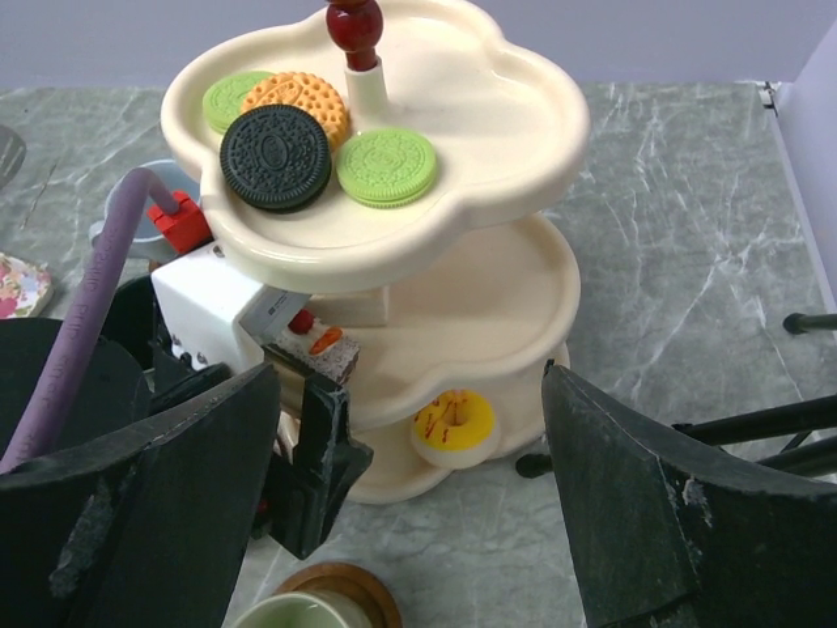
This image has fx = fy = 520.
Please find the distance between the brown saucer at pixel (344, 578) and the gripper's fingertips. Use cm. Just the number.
30.2
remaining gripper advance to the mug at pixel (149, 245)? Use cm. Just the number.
23.1
